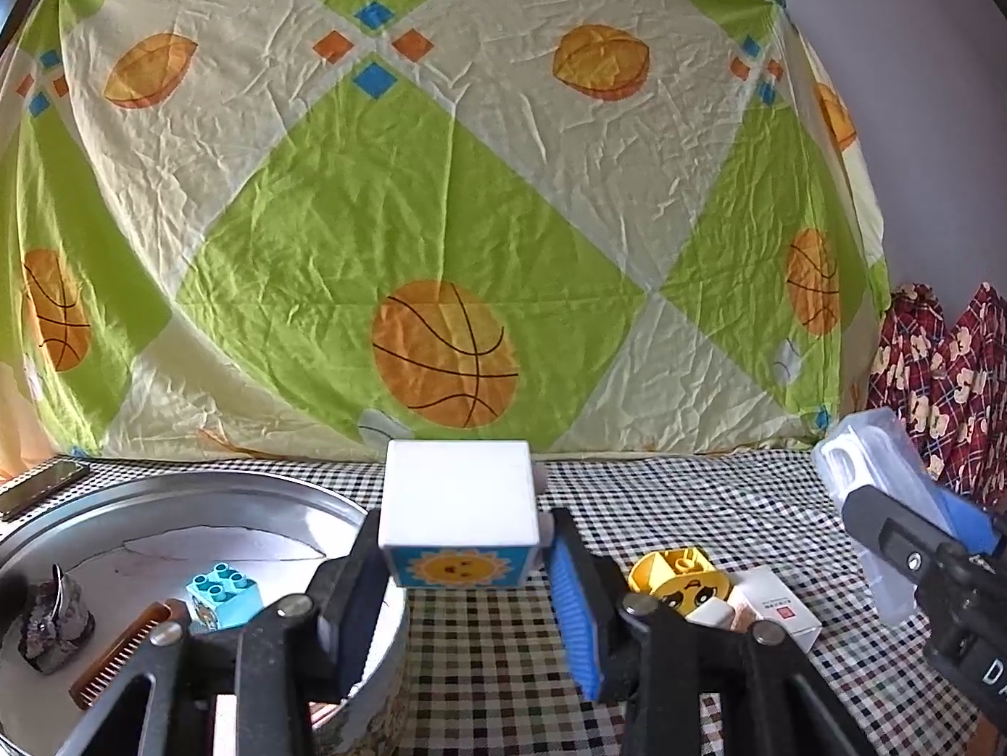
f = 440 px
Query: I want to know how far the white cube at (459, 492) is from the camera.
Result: Somewhere near 108 mm.
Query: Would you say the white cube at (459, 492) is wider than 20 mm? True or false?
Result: true
